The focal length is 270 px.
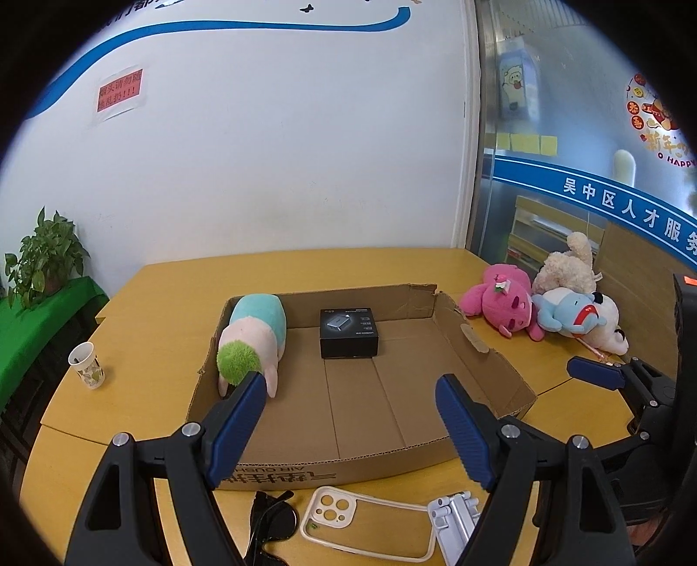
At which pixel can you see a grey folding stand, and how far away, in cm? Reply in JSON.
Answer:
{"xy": [453, 518], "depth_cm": 20.5}

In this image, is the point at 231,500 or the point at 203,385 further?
the point at 203,385

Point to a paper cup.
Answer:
[87, 365]

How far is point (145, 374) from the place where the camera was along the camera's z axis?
38.4 centimetres

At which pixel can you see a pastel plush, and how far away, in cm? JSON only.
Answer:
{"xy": [253, 342], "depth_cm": 34.9}

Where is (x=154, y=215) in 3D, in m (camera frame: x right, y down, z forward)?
(-0.744, -0.324, 0.777)

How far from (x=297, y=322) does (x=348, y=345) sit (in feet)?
0.455

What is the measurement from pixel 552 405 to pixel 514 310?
0.750 ft

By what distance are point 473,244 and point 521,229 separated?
0.268 m

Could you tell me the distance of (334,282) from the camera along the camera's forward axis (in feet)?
2.474

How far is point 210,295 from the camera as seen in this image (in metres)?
0.658

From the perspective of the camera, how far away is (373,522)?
22.7 centimetres

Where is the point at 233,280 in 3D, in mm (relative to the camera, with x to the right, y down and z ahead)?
(-348, -62, 742)

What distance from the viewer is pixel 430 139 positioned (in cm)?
86.3

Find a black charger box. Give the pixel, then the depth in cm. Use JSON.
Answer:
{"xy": [347, 332], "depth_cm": 46.4}

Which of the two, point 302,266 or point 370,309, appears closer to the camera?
point 370,309

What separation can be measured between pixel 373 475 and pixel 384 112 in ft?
3.377

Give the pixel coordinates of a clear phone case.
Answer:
[370, 525]

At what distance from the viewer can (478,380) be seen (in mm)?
419

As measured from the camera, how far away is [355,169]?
878mm

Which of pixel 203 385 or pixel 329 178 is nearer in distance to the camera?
pixel 203 385

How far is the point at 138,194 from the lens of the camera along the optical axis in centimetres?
71.6

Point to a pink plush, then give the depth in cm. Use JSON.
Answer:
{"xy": [505, 301], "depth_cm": 52.2}
